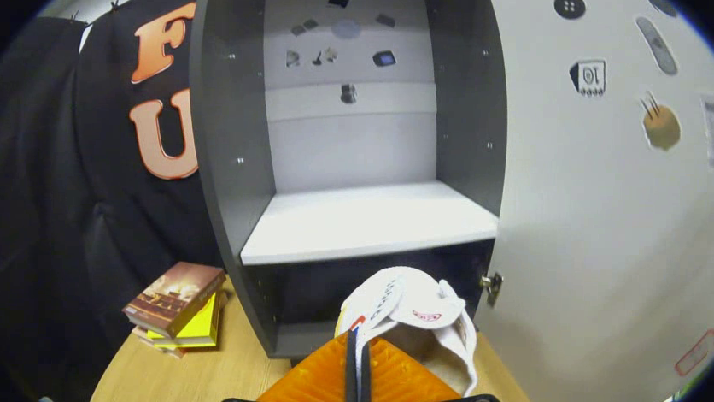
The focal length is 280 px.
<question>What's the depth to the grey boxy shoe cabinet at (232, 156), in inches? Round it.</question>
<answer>Along the camera's viewing axis, the grey boxy shoe cabinet at (232, 156) is 13 inches out.</answer>
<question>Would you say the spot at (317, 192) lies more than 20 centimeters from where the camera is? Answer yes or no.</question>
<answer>Yes</answer>
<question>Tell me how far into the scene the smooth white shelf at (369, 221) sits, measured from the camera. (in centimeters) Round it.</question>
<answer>The depth of the smooth white shelf at (369, 221) is 39 centimeters.</answer>
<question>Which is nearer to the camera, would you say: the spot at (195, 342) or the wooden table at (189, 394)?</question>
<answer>In this photo, of the spot at (195, 342) and the wooden table at (189, 394), the one closer to the camera is the wooden table at (189, 394).</answer>
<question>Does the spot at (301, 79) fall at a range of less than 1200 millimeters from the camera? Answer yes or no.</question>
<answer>Yes</answer>
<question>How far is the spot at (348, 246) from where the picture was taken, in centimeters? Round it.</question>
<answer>The distance between the lens and the spot at (348, 246) is 32 centimeters.</answer>
